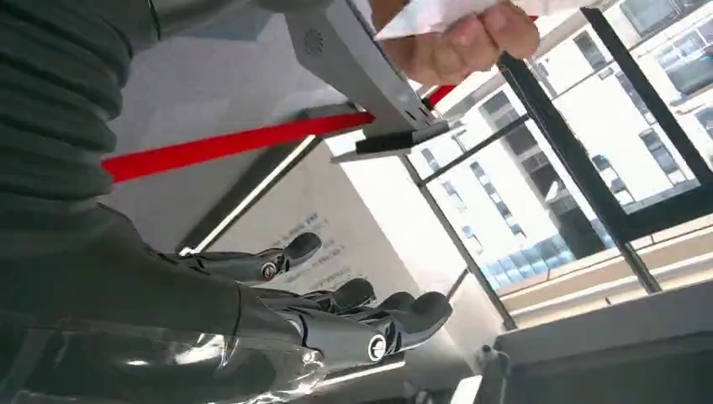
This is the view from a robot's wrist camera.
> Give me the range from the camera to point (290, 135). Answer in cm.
approximately 86.8 centimetres
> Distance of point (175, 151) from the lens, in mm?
approximately 593 millimetres
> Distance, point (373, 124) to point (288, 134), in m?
approximately 0.358 metres
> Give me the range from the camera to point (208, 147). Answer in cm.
approximately 65.2 centimetres
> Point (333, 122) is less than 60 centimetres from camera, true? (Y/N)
N
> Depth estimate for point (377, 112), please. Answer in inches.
approximately 43.9 inches
